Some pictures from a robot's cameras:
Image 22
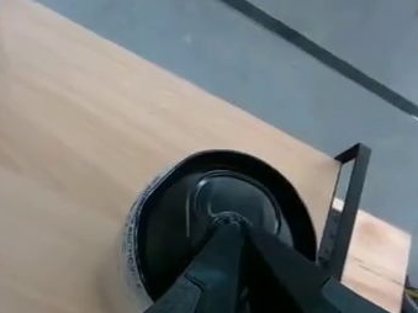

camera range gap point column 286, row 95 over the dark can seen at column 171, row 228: 149cm
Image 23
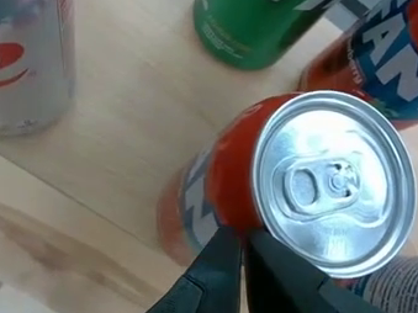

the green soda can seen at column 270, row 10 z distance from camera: 19cm
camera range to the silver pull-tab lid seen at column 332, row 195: 11cm
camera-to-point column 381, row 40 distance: 18cm
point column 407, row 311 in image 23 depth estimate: 16cm
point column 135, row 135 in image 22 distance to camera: 29cm
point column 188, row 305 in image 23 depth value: 6cm
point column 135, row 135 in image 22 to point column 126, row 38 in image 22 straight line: 129cm
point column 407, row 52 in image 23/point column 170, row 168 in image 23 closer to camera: point column 407, row 52 in image 23
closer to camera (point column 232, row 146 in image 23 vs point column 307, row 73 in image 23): point column 232, row 146 in image 23
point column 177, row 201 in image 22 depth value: 13cm
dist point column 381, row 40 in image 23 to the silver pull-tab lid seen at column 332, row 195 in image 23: 10cm
